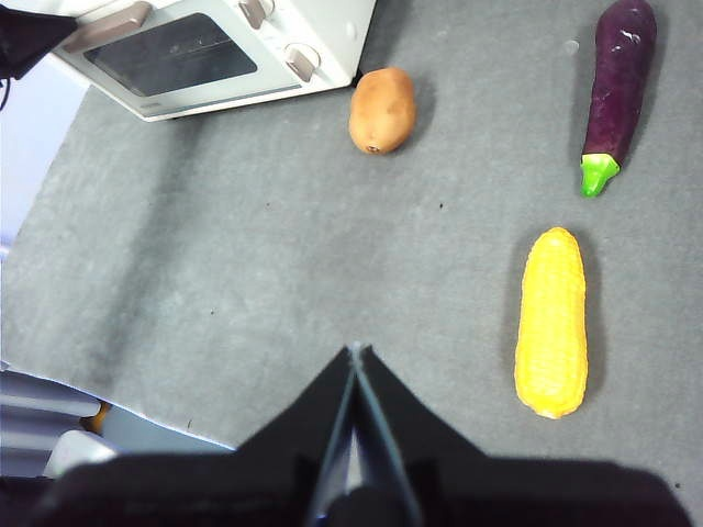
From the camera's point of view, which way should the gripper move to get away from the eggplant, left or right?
left
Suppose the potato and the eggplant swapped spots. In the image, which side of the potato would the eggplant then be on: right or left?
left
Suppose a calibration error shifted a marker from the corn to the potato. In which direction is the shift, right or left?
left
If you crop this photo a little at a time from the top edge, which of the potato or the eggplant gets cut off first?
the eggplant
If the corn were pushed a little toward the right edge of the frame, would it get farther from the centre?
yes
